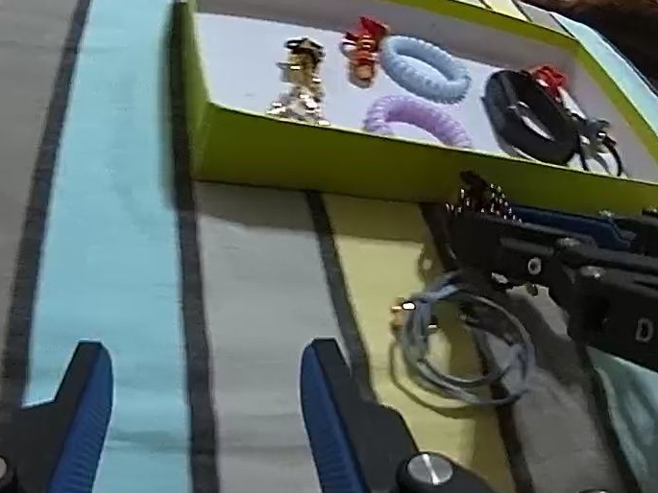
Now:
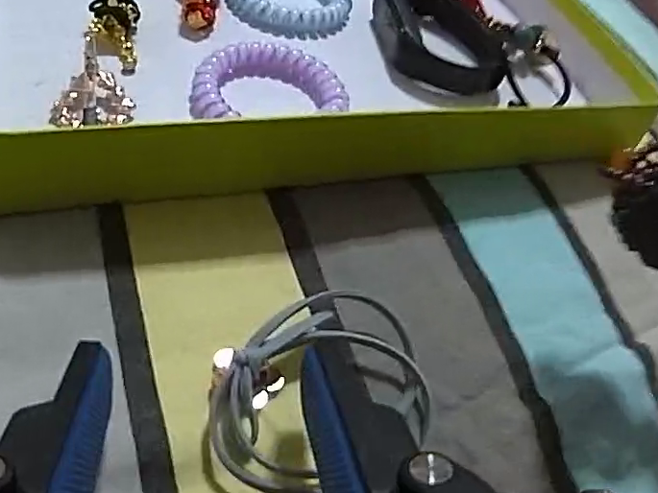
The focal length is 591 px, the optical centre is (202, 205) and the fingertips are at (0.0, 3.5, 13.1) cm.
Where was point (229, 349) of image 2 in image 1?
[409, 296]
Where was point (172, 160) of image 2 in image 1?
[368, 165]
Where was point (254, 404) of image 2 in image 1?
[426, 333]
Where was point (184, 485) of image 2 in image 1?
[377, 381]
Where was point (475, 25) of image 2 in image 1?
[558, 113]
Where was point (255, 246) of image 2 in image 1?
[413, 236]
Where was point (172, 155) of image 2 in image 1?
[369, 161]
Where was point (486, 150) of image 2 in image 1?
[564, 196]
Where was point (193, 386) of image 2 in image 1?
[379, 320]
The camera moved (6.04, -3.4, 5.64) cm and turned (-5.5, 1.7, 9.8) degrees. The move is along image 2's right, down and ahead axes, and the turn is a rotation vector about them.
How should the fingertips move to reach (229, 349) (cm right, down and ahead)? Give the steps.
Same point in image 1: (409, 296)
Lens distortion: too large to triangulate
Depth ≈ 14.5 cm
Right of the camera = (x - centre x) · depth / focal length = (229 - 202) · 14.5 / 591 = 0.7 cm
Down from the camera = (y - centre y) · depth / focal length = (349 - 205) · 14.5 / 591 = 3.5 cm
Offset = (right, down, depth) - fingertips = (0.7, 3.5, 14.5) - (0.0, 3.5, 13.1) = (0.7, 0.0, 1.4) cm
Between the fingers? maybe
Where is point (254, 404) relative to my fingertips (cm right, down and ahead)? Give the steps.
Same point in image 1: (426, 333)
Lens distortion: noticeable, but triangulation still works here
Without the rotation = (426, 333) rotated by (5.5, -1.7, -9.8) degrees = (417, 237)
Disparity in y = 237 - 404 = -167 px
Pixels from centre = 237 - 205 = 32 px
Depth = (focal length · move down - pixels from centre · move ahead) / disparity = (591 · (-3.4) - 32 · 5.64) / (-167) = (-2009.4 - 180.48) / (-167) = -2189.88 / (-167) = 13.1 cm
Right of the camera ≈ 1.2 cm
Down from the camera ≈ 4.6 cm
Offset = (right, down, depth) - fingertips = (1.2, 4.6, 13.1) - (0.0, 3.5, 13.1) = (1.2, 1.1, 0.0) cm
Between the fingers? maybe
